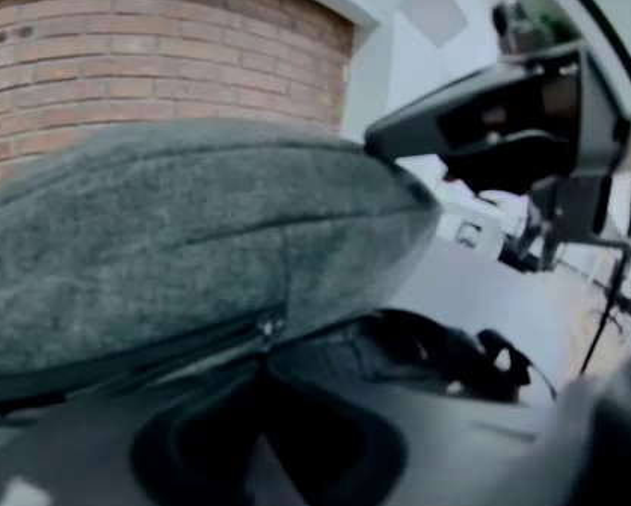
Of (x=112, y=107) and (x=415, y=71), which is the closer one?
(x=112, y=107)

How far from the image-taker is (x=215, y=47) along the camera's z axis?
1.459ft

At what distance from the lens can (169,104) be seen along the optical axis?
0.438 metres

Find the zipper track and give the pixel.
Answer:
(120, 369)

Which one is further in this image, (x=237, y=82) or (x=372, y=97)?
(x=372, y=97)

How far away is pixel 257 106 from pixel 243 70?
0.116 m

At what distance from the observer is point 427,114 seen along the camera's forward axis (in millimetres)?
107

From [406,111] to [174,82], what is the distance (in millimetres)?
613

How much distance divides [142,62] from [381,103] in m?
0.757

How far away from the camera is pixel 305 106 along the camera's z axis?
0.720 meters

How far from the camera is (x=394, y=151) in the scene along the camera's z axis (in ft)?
0.452

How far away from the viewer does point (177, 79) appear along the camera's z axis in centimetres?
42.1

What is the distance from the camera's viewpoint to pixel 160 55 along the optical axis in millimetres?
364

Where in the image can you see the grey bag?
[148,240]

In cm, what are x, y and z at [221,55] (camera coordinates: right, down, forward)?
(-22.5, -55.0, 46.5)

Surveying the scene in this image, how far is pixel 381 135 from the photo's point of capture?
13.5cm

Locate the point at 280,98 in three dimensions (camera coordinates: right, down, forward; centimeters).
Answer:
(-9.2, -49.8, 64.5)

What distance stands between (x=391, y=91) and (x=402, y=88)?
0.239ft

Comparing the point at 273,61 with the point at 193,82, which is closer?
the point at 193,82
